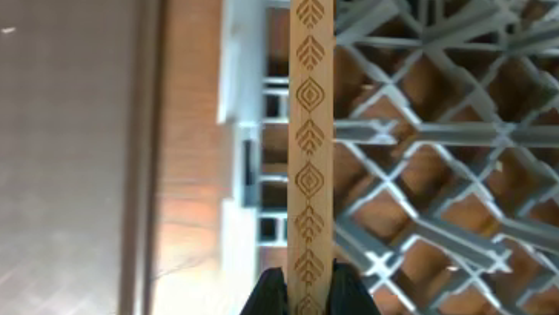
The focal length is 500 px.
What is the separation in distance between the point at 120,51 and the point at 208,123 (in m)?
0.062

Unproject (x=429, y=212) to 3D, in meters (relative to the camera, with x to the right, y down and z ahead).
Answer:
(0.087, 0.032, 0.290)

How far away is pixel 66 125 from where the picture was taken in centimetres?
27.1

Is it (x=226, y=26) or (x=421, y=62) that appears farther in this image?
(x=421, y=62)

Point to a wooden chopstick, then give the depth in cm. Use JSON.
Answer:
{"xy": [310, 54], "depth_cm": 8.2}

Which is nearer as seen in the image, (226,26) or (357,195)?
(226,26)

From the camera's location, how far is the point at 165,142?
279 mm

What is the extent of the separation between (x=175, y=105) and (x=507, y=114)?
0.199 meters

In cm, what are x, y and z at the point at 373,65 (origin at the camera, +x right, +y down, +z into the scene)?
(5.5, -5.3, 28.4)

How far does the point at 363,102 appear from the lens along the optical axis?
11.18 inches

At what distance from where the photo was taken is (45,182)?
10.69 inches

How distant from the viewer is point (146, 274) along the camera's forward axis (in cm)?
28.0

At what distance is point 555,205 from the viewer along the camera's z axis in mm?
303

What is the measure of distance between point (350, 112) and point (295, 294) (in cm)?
21.5

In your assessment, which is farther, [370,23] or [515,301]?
[515,301]

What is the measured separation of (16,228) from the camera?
271 millimetres

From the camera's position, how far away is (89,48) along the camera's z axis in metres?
0.270

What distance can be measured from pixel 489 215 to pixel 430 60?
101 millimetres
